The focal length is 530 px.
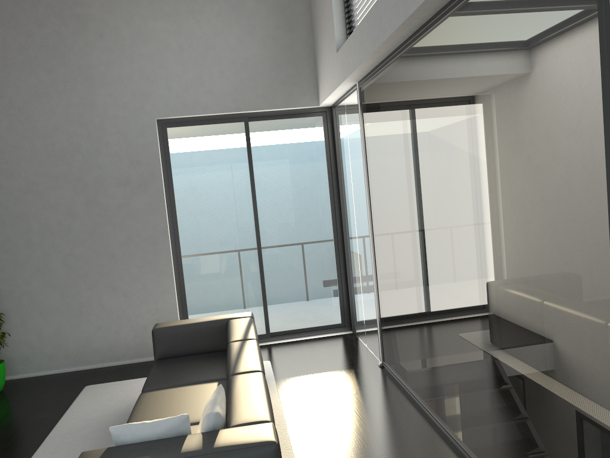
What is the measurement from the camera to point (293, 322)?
635cm

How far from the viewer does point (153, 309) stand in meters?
5.99

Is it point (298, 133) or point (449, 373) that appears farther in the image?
point (298, 133)

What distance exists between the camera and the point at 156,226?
5.93 metres

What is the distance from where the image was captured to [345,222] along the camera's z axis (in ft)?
20.1

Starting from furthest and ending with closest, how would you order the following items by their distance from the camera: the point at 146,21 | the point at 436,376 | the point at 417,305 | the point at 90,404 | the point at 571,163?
the point at 146,21
the point at 90,404
the point at 417,305
the point at 436,376
the point at 571,163

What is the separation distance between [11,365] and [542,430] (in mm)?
5525

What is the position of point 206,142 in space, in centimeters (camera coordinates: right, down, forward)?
(-113, -99, 605)

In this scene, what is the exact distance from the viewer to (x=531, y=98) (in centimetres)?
221

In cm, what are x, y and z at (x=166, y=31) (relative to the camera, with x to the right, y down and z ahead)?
(-153, -218, 582)

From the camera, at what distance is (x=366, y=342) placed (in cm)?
571

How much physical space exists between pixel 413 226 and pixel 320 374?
1.96 m

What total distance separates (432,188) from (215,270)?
135 inches

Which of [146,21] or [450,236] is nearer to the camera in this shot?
[450,236]

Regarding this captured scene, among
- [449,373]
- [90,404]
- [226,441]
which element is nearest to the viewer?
[226,441]

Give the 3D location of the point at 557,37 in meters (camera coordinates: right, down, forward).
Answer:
(0.96, -0.72, 2.00)

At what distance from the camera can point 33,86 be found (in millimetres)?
5660

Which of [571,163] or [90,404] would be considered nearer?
[571,163]

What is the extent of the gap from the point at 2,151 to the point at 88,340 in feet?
7.35

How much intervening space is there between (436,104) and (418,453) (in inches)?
87.3

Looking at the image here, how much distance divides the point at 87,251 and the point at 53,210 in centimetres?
57

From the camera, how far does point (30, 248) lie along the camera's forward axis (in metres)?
5.76

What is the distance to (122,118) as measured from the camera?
229 inches
